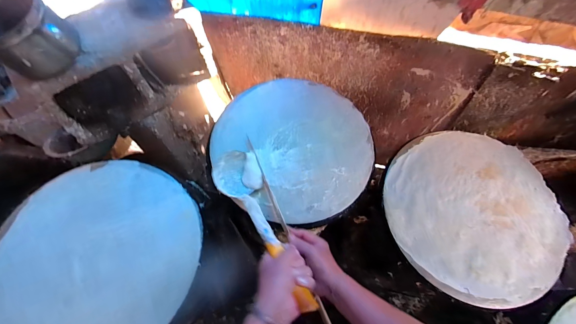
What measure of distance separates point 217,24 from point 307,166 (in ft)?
1.799

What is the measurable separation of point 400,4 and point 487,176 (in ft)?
1.464

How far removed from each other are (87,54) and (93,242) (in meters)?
0.367

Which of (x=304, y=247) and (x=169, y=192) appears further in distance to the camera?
(x=169, y=192)

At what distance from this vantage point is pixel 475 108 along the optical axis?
83.4 centimetres

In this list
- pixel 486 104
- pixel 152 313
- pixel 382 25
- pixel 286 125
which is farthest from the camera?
pixel 486 104

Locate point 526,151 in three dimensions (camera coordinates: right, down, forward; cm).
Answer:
(76.5, -3.3, 86.2)

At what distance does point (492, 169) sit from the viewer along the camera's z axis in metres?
0.609

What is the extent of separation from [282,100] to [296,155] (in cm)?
14.6

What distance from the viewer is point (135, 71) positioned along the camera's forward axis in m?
0.621

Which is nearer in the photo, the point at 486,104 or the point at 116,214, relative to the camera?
the point at 116,214

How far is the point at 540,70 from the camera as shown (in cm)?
67.7

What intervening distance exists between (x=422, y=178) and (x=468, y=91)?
396mm

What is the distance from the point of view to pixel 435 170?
61.3 centimetres

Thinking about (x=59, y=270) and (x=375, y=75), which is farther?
(x=375, y=75)

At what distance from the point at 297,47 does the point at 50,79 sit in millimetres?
597

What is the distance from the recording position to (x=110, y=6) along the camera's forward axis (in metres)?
0.603

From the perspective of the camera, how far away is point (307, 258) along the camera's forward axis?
47.4cm

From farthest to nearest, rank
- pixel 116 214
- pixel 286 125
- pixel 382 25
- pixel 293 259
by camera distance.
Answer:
pixel 382 25 > pixel 286 125 > pixel 116 214 > pixel 293 259

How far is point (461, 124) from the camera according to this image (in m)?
0.921

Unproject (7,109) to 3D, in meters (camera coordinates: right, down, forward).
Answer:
(-0.857, -0.160, 0.855)

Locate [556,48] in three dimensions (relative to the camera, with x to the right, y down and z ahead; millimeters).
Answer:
(626, -264, 625)

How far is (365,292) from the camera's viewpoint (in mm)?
437
